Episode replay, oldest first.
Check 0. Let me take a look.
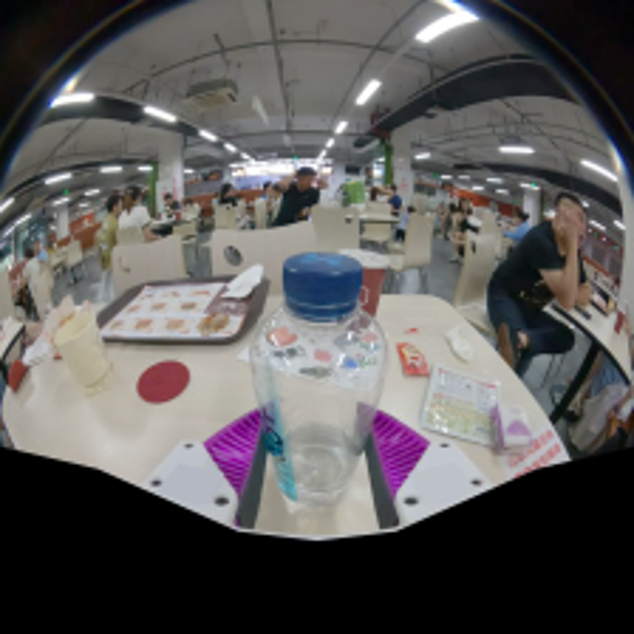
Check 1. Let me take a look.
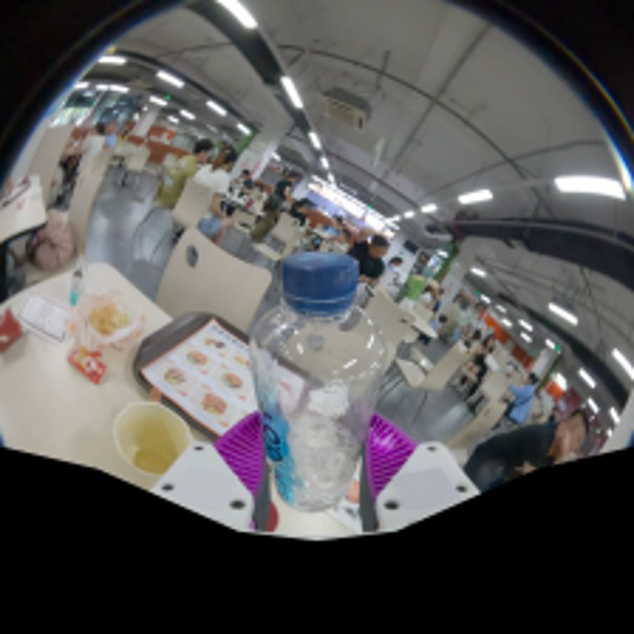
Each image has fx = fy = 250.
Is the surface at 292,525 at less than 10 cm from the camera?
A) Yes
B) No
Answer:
B) No
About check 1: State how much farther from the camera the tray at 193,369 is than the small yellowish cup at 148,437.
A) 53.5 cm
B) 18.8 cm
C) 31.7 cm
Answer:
B) 18.8 cm
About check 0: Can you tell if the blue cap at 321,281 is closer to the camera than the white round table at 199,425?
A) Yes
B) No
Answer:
A) Yes
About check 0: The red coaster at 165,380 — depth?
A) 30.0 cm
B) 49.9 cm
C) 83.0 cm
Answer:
A) 30.0 cm
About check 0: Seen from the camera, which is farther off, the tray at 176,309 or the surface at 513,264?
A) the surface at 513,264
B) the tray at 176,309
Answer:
A) the surface at 513,264
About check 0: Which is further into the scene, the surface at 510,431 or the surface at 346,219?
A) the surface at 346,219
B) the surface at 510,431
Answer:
A) the surface at 346,219
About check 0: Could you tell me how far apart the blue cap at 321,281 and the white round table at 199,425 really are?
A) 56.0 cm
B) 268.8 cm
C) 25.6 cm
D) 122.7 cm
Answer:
C) 25.6 cm
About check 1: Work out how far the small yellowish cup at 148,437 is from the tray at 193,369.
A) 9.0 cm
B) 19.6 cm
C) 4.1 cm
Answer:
B) 19.6 cm
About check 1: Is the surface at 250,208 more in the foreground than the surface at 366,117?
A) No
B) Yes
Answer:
B) Yes
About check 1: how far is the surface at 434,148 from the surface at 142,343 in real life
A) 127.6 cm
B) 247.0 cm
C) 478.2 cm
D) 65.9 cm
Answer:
C) 478.2 cm
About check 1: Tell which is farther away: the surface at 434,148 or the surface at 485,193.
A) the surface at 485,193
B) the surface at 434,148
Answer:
B) the surface at 434,148
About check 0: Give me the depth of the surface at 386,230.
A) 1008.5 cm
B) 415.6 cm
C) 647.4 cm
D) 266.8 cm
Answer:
D) 266.8 cm
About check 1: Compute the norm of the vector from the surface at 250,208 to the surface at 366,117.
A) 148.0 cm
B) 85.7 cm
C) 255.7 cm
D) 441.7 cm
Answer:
C) 255.7 cm
